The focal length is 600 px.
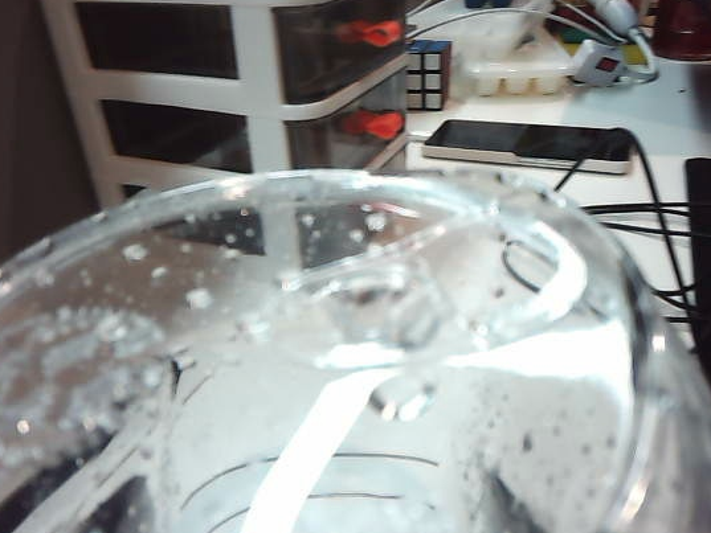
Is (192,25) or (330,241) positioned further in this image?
(192,25)

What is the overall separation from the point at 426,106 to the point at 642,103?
0.696 ft

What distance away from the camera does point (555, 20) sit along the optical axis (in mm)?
708

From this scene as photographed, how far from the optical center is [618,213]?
392 millimetres

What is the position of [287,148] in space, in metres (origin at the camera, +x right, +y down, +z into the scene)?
(-0.033, -0.058, 0.295)

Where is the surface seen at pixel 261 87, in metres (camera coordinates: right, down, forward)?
(-0.044, -0.084, 0.283)

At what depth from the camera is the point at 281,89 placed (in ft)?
0.92

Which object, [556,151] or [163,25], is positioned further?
[556,151]

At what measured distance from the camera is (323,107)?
29.2cm

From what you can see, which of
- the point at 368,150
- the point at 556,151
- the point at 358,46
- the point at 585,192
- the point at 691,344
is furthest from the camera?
the point at 556,151

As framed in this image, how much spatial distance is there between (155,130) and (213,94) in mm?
54

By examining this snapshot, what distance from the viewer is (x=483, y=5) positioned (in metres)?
0.65

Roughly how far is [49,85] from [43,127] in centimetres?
2.4

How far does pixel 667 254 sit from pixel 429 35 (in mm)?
384

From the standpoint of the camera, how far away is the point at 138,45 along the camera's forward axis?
0.31 m

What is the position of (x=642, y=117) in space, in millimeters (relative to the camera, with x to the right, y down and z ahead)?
(267, -139, 551)

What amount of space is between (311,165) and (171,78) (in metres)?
0.08

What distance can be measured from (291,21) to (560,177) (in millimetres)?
259

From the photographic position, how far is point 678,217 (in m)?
0.38

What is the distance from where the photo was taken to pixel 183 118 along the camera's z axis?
12.60 inches

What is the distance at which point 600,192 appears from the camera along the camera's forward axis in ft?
1.39

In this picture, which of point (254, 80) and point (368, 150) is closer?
point (254, 80)

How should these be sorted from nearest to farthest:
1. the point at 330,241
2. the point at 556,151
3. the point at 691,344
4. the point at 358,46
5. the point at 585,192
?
1. the point at 330,241
2. the point at 691,344
3. the point at 358,46
4. the point at 585,192
5. the point at 556,151
